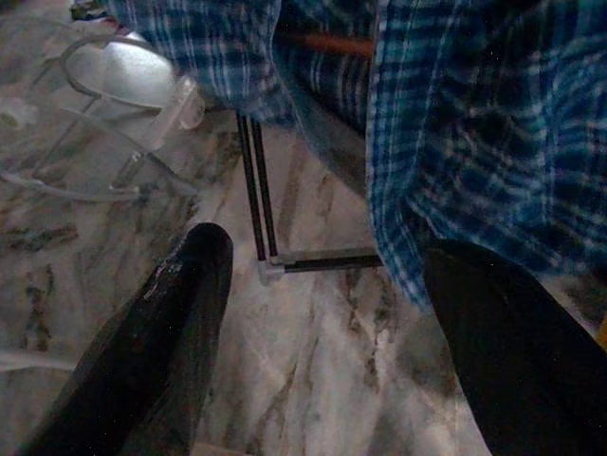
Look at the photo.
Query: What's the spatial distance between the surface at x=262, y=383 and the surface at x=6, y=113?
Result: The distance from the surface at x=262, y=383 to the surface at x=6, y=113 is 76.9 cm.
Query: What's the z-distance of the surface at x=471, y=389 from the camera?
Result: The camera depth at the surface at x=471, y=389 is 8.0 cm.
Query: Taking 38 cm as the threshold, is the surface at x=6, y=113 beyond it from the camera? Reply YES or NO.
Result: YES
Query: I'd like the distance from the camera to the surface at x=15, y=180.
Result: In camera coordinates, the surface at x=15, y=180 has a depth of 103.0 cm.
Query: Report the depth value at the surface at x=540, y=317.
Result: The estimated depth of the surface at x=540, y=317 from the camera is 6.5 cm.
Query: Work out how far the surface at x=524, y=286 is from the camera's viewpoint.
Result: From the lens, the surface at x=524, y=286 is about 7.1 cm away.
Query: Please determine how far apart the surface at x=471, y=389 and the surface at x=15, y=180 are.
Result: A straight line from the surface at x=471, y=389 to the surface at x=15, y=180 would be 126.6 cm long.
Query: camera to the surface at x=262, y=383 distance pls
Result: The photo places the surface at x=262, y=383 at a depth of 71.6 cm.
